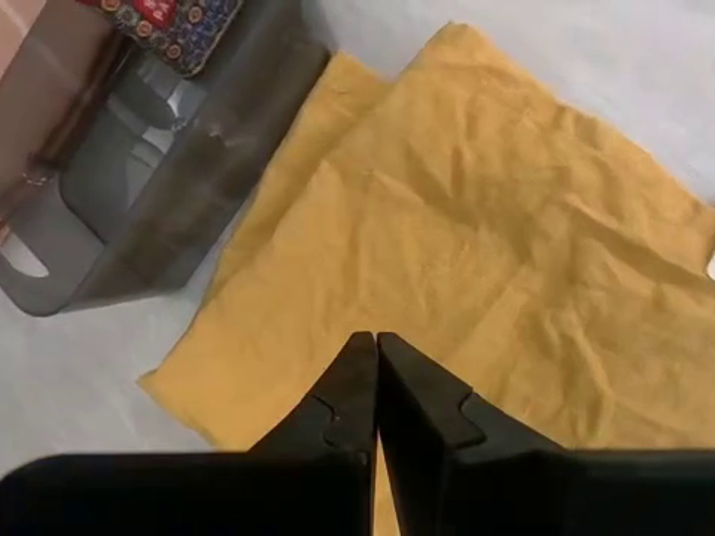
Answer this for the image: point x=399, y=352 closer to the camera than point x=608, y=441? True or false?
True
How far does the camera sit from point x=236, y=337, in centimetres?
24.1 cm
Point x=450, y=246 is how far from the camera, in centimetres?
23.1 cm
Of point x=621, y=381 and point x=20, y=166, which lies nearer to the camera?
Point x=621, y=381
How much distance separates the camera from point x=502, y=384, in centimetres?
22.0 cm
